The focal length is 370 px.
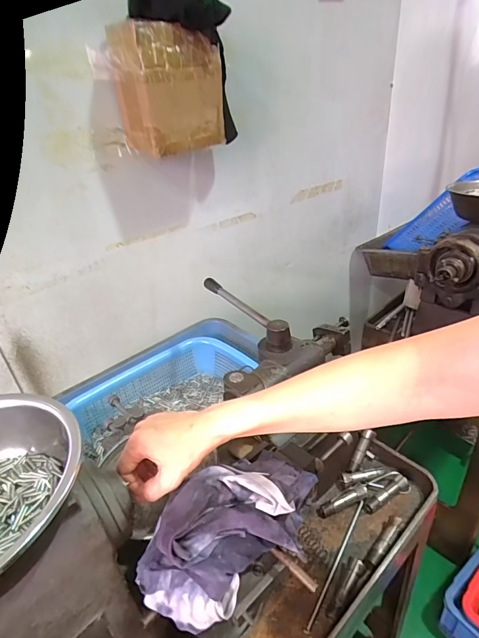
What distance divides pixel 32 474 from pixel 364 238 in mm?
1193

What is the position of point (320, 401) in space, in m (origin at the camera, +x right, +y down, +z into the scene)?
(0.074, 0.075, 0.339)

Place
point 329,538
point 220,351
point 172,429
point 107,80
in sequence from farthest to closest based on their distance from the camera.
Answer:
1. point 220,351
2. point 107,80
3. point 329,538
4. point 172,429

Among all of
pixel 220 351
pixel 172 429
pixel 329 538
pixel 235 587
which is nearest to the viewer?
pixel 235 587

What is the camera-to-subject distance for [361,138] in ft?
3.897

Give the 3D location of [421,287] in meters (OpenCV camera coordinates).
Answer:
(0.395, -0.070, 0.806)

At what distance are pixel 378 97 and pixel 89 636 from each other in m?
1.294

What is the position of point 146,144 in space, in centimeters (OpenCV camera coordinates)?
(-15.6, -29.3, 62.4)

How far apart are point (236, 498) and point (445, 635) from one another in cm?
103.2

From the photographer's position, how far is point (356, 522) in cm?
55.7

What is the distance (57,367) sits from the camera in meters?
0.751

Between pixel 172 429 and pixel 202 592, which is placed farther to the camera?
pixel 172 429

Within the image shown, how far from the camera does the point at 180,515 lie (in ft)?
1.046

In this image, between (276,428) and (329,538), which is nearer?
(276,428)

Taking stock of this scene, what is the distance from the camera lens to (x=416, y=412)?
0.326 meters

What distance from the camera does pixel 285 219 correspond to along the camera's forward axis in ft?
3.317

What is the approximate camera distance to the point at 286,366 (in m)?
0.478

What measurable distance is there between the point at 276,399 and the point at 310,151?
981 mm

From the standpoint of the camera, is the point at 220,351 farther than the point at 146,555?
Yes

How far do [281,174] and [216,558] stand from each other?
3.575ft

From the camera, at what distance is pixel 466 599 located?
0.907m

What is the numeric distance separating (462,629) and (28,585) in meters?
1.069

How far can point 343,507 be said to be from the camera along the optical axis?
0.570m
